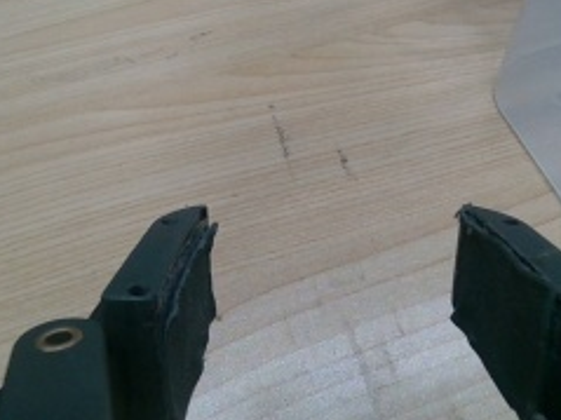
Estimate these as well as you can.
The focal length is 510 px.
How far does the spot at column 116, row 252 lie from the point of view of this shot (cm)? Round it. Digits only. 19
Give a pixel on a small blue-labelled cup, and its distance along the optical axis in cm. Not in this picture
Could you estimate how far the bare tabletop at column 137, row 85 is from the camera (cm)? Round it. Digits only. 23
